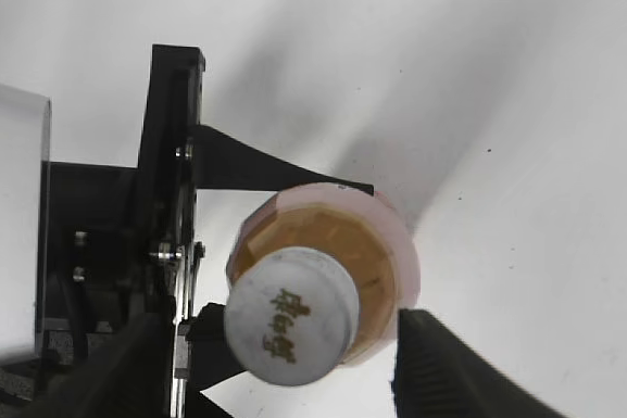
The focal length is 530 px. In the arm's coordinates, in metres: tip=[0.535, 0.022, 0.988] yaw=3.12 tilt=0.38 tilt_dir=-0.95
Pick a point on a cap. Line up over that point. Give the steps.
Cap: pixel (292, 315)
Spot straight below the gripper: (281, 349)
Offset right in the image ≈ 0.002 m
Offset up in the image ≈ 0.008 m
Image right, in the arm's axes = (cos(yaw), sin(yaw)) = (cos(3.12), sin(3.12)) = (-1.000, 0.022)
Image up, in the arm's axes = (-sin(yaw), cos(yaw)) = (-0.022, -1.000)
Move = offset right × image right + offset up × image up = 0.002 × (-1.000, 0.022) + 0.008 × (-0.022, -1.000) = (-0.002, -0.008) m
Goal = tip + move = (0.535, 0.022) + (-0.002, -0.008) = (0.533, 0.014) m
Length of the move = √((-0.002)² + (-0.008)²) = 0.008 m
Lined up already (within 0.02 m)? 0.008 < 0.02, so yes
